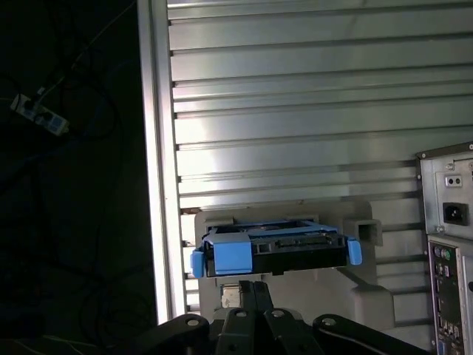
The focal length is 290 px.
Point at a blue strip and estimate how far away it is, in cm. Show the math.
Location: (353, 244)
Endpoints: (353, 238), (356, 265)
Apparent span = sqrt((356 - 353)^2 + (265 - 238)^2) = 27 px
Physical span ≈ 1.8 cm
Depth = focal length * physical span / apparent span = 290 * 1.8 / 27 = 19.3 cm
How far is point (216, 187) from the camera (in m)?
0.363
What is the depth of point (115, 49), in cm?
121.4
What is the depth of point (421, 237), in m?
0.364
